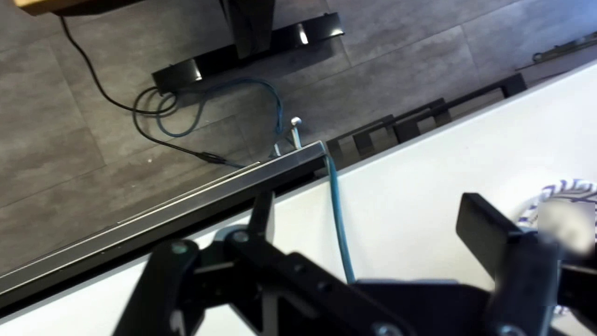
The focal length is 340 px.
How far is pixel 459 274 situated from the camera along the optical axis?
1.357 ft

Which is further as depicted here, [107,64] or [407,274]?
[107,64]

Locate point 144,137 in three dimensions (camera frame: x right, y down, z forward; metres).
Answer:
(-0.534, -0.107, 1.167)

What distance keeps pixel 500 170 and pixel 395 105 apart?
2.860ft

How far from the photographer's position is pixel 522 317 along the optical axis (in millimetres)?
73

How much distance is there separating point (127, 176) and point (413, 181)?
1057mm

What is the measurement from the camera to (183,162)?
3.904 ft

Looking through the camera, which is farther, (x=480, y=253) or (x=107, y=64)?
(x=107, y=64)

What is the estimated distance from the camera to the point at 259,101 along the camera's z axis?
1201mm

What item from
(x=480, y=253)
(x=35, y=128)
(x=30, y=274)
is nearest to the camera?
(x=480, y=253)

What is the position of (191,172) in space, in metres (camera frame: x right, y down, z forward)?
(-0.382, 0.011, 1.195)

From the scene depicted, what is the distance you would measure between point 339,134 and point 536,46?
83.1 centimetres

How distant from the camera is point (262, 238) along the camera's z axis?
118 mm

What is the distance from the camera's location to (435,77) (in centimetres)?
126.0

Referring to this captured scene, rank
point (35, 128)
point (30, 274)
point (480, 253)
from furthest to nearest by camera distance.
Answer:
point (35, 128)
point (30, 274)
point (480, 253)

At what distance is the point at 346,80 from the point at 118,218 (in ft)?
3.042

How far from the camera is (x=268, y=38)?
928mm

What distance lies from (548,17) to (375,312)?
164.4cm

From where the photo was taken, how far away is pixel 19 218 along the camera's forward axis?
1.132m

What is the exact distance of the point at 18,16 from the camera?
109.9cm

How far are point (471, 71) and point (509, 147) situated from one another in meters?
0.997

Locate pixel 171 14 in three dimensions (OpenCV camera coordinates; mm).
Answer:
(-434, -518, 1143)

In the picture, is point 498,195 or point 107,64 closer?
point 498,195
